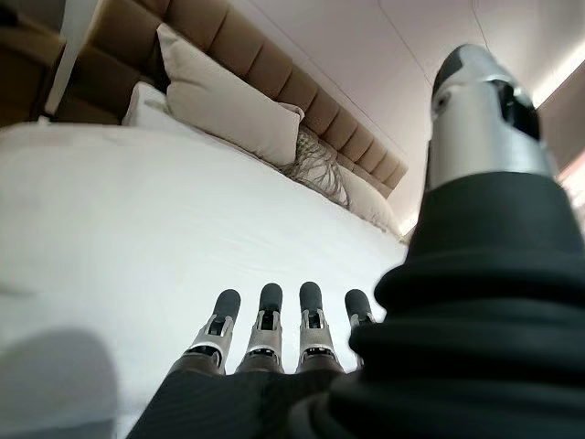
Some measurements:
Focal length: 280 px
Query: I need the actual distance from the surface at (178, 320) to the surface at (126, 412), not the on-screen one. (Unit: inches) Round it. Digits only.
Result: 4
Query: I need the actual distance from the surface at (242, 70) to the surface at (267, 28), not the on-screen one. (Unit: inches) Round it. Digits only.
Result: 11
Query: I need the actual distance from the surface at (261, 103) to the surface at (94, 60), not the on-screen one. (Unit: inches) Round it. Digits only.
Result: 25
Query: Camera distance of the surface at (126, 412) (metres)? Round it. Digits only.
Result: 0.26
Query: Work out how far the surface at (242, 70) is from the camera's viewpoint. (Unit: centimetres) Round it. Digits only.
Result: 130
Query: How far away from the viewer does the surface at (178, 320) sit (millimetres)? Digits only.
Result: 316
